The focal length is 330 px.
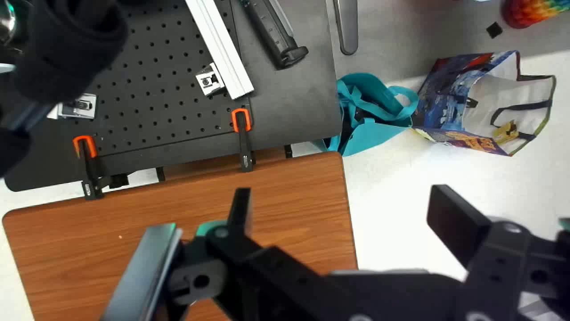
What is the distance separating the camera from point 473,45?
4.132ft

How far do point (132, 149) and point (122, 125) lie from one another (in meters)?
0.04

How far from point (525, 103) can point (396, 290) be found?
122.9 centimetres

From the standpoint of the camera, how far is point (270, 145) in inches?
22.58

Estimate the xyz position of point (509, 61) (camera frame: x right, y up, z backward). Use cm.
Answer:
(69.5, 31.1, -101.6)

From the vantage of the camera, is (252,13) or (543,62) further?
(543,62)

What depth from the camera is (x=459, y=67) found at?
3.519 feet

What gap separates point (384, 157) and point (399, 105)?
1.207ft

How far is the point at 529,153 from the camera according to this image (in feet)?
4.45

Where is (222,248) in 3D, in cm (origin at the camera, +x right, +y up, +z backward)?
(-2.0, -2.8, -10.4)

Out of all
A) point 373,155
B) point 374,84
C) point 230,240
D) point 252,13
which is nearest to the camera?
point 230,240

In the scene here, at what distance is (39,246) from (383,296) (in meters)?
0.67

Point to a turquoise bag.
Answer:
[374,137]

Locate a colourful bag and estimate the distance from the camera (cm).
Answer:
[445, 103], 103.6 cm

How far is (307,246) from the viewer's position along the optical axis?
0.59 meters

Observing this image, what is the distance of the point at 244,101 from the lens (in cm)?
55.4

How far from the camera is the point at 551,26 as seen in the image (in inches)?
49.45

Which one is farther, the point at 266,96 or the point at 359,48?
the point at 359,48

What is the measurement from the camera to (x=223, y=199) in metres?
0.57
